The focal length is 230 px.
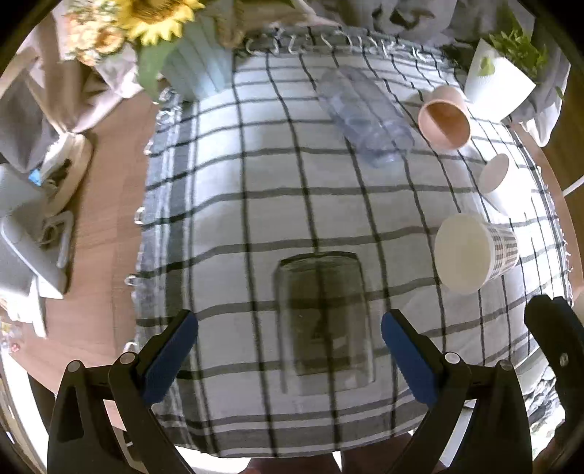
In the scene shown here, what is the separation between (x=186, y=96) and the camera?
0.26m

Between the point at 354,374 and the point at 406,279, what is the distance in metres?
0.10

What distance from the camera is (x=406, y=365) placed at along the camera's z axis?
7.5 cm

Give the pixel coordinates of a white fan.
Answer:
(22,237)

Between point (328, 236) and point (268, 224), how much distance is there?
56 mm

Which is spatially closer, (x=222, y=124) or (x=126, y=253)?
(x=126, y=253)

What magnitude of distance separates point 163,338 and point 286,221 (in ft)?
0.50

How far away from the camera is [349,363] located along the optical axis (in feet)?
0.56

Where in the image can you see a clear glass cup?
(323,315)

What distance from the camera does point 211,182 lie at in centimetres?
22.1

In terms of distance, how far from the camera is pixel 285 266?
196 millimetres

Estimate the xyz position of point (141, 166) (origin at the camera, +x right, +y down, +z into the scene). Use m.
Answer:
(-0.203, -0.111, 0.244)

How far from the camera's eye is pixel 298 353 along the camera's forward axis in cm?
17.5

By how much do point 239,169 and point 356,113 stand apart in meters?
0.13

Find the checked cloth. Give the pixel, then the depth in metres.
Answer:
(255, 189), 0.216 metres

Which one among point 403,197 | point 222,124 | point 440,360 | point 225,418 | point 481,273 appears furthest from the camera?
point 222,124

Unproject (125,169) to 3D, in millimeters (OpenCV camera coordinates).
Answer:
(-238, -114, 247)

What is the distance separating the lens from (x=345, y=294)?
18.7cm

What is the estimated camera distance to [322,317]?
183 millimetres

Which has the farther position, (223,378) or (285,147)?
(285,147)
